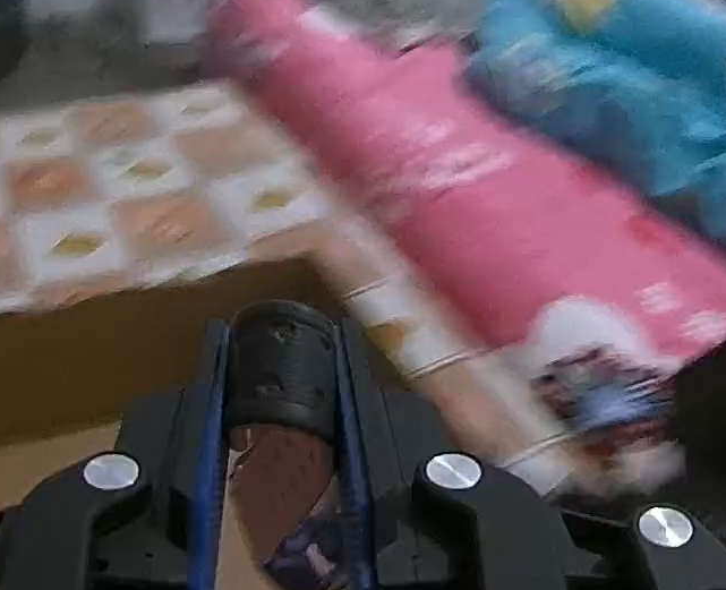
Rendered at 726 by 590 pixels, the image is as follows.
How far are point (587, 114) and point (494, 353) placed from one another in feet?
1.26

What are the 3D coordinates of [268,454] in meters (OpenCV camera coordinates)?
(-0.014, 0.024, 0.102)

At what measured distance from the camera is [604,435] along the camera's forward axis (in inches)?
20.23

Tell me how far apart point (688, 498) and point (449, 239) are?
0.43 meters

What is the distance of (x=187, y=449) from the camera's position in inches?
3.49

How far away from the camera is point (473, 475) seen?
8.4 centimetres

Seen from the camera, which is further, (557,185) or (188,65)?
(188,65)

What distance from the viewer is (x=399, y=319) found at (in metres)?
0.57

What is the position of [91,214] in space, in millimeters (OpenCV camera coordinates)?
(-255, -71, 615)

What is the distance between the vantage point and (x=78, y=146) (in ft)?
2.27

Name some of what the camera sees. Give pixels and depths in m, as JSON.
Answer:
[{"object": "rolled pink quilt", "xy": [424, 153], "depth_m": 0.746}, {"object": "watch strap", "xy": [282, 392], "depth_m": 0.104}, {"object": "open cardboard box", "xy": [3, 392], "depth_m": 0.396}, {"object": "blue blanket", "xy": [639, 94], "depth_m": 0.770}]

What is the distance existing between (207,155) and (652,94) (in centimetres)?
53.0

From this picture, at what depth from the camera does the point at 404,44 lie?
0.95 meters

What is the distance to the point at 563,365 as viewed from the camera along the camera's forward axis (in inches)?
21.97

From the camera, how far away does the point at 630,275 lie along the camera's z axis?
0.67m

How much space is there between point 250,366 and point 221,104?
754mm

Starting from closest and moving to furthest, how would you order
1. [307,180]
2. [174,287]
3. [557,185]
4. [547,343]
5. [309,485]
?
[309,485] < [174,287] < [547,343] < [307,180] < [557,185]

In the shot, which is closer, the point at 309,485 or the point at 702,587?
the point at 702,587
